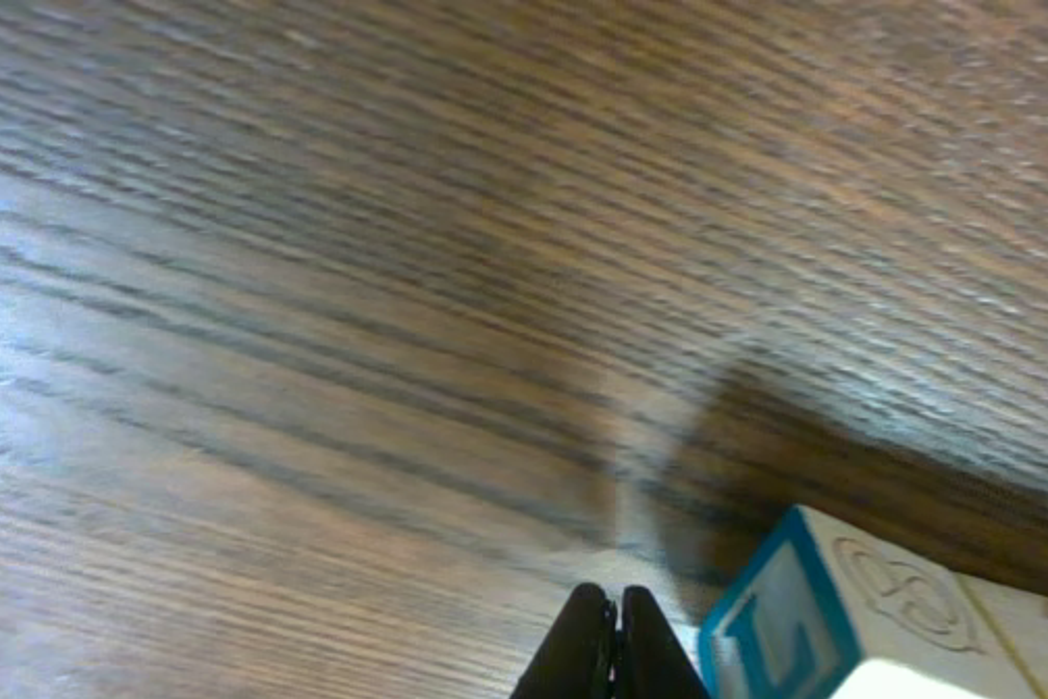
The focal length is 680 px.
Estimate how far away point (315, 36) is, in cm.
7.3
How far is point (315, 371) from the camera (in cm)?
9.0
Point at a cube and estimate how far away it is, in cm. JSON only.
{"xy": [853, 656], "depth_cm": 7.8}
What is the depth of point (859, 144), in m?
0.081
